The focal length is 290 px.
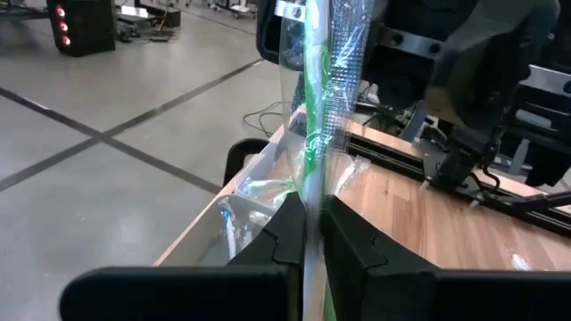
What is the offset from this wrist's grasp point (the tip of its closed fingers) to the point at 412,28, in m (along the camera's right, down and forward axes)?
(0.058, -0.092, 0.046)

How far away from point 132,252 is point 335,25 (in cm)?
144.3

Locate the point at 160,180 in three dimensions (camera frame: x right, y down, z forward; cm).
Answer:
(-73.6, 10.3, 166.9)

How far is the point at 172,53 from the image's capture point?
338.0 cm

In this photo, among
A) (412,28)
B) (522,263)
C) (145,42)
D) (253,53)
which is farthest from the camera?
(253,53)

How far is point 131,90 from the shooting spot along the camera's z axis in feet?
8.074

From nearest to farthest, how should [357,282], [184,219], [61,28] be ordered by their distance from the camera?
[357,282] → [184,219] → [61,28]

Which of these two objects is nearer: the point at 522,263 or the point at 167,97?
the point at 522,263

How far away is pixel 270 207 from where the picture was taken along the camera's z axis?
0.360m

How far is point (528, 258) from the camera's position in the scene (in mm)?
512

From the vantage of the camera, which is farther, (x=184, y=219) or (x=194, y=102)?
(x=194, y=102)

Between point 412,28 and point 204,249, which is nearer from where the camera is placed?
point 412,28

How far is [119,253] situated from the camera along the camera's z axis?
4.112 feet

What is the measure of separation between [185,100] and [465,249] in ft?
8.076

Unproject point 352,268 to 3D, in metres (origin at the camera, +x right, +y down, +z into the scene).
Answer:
(0.015, 0.024, 0.065)

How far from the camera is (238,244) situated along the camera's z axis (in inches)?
13.11

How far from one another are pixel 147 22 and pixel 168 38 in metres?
0.315

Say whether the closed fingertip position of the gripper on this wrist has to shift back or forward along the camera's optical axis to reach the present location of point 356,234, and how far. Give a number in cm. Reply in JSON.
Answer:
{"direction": "back", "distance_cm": 3.6}

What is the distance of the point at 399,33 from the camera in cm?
15.4

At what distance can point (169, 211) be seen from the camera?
1.502m

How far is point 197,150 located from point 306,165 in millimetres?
1996

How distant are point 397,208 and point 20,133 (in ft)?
7.145

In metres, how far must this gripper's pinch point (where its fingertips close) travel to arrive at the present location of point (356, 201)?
0.444

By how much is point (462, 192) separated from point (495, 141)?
126mm

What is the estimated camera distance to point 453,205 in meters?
0.595

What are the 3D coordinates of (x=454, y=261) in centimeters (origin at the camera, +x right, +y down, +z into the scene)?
(27.1, 16.1, 46.5)

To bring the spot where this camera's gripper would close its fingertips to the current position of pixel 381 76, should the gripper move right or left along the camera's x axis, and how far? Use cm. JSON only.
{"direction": "right", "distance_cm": 4.7}
